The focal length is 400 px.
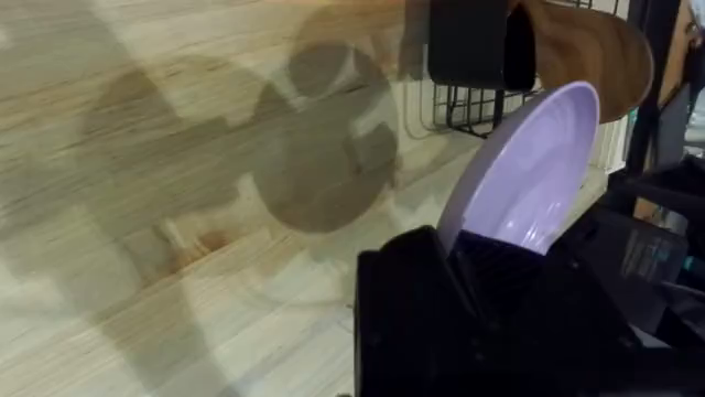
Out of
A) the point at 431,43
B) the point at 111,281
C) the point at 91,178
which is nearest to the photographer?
the point at 91,178

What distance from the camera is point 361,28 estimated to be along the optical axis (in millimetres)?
397

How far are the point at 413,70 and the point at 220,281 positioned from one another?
30.8cm

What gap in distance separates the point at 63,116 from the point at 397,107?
314 millimetres

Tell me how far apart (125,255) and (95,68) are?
0.444ft

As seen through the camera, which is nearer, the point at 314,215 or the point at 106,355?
the point at 106,355

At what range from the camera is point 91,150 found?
0.28 meters

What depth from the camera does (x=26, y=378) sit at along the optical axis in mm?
284

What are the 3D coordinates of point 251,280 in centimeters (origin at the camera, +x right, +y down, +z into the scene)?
(-9.4, 7.5, 38.7)

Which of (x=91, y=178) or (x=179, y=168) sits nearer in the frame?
(x=91, y=178)

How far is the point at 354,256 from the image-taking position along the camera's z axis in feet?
1.54

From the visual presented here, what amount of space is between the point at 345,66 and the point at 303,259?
0.20 meters

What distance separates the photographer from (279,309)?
0.42 m

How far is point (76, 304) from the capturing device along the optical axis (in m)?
0.29

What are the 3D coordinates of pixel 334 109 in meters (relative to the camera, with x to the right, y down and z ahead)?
(-0.015, -0.093, 0.401)

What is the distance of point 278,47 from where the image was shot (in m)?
0.35

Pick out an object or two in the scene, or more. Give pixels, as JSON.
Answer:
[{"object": "plate", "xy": [529, 175]}]

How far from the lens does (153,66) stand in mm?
289
